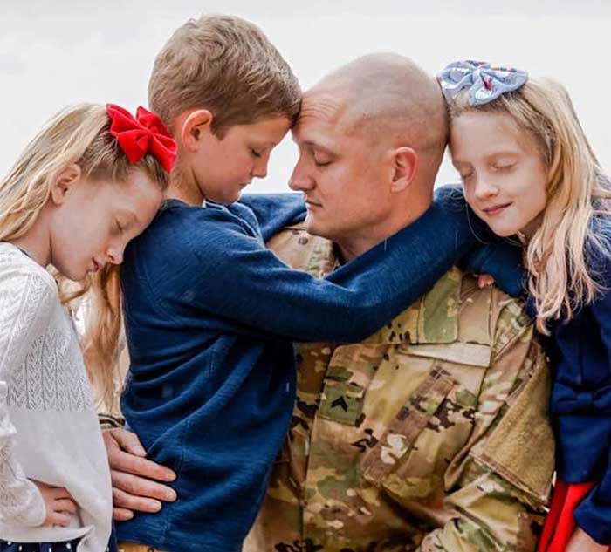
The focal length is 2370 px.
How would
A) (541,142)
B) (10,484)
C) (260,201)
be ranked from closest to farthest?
(10,484), (541,142), (260,201)

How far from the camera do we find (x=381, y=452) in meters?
4.76

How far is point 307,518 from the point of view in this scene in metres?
4.89

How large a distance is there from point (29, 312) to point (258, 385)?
2.55 feet

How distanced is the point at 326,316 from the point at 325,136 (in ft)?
1.63

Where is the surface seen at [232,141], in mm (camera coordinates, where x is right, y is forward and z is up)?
(-140, 4574, 259)

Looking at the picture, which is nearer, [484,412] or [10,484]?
[10,484]

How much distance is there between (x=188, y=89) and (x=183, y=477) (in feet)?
2.44

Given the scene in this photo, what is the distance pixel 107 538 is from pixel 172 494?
19 cm

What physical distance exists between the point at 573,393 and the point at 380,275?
43 cm

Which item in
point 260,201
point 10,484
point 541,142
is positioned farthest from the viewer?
point 260,201

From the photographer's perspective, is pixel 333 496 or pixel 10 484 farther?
pixel 333 496

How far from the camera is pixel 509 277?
4.68 metres

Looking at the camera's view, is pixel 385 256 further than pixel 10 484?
Yes

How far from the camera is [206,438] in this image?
14.3 ft

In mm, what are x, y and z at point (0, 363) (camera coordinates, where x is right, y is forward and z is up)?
(-484, 3764, -138)

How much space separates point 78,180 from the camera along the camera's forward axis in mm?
4215

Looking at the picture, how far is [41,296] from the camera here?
12.8ft

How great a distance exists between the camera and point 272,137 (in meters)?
4.68

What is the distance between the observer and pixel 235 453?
438 cm

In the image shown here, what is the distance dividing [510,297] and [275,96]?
0.62 metres

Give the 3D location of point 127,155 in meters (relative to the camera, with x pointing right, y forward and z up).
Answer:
(-0.32, 4.28, 0.22)

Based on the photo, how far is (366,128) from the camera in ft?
15.5
